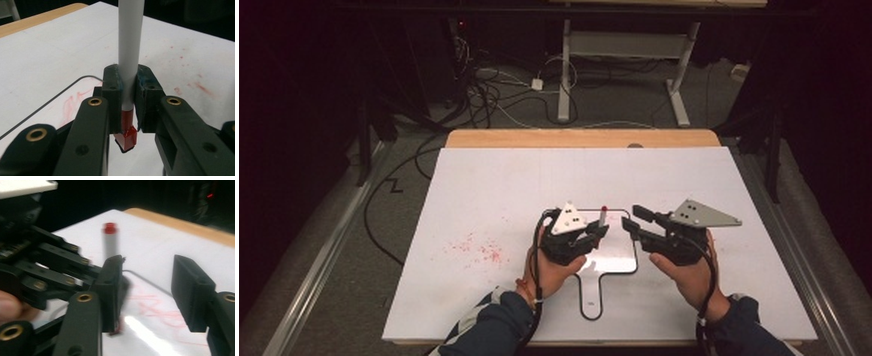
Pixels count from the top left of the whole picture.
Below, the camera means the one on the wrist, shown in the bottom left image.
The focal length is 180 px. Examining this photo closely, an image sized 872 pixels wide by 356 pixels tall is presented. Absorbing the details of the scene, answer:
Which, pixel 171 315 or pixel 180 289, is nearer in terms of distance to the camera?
pixel 180 289

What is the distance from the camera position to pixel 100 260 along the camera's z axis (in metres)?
0.385

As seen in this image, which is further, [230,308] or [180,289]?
[180,289]

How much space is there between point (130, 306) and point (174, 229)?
288 millimetres

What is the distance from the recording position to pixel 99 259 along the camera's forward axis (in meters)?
0.389

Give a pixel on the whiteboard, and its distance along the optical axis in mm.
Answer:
(153, 308), 265 mm

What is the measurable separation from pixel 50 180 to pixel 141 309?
201 millimetres

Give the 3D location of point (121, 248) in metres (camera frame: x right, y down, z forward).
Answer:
(0.011, -0.045, 0.414)

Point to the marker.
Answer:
(109, 245)

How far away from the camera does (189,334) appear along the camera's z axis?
22.4 centimetres

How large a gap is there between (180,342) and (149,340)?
0.039m

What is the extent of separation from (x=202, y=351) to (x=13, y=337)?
0.710 ft

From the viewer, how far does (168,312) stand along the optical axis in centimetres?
25.6

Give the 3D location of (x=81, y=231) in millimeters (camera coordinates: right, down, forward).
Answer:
(-100, -105, 512)

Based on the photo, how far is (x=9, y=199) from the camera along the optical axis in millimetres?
136

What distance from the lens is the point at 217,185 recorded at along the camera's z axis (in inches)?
63.81

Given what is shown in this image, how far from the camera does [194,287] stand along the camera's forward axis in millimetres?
72

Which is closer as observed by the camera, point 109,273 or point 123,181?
point 109,273

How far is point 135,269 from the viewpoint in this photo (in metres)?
0.346
